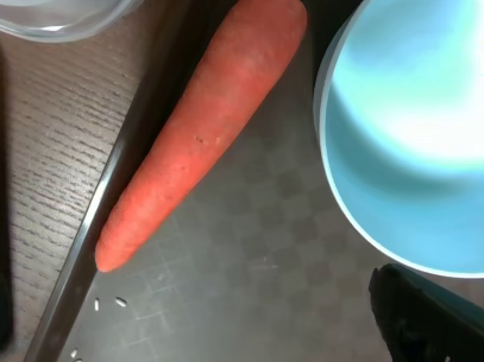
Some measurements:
What two moves in the plane normal to the approach direction would put the TCP in line with the light-blue cup?
[1] 11.0 centimetres to the right, 2.4 centimetres up
[2] 11.0 centimetres to the left, 2.4 centimetres up
[3] 11.0 centimetres to the right, 2.4 centimetres down
[4] 11.0 centimetres to the left, 2.4 centimetres down
1
How much more must the gripper move forward for its fingers to be level with the light-blue cup?
[1] 4.2 centimetres
[2] 9.1 centimetres
[3] 19.8 centimetres
[4] 1.9 centimetres
2
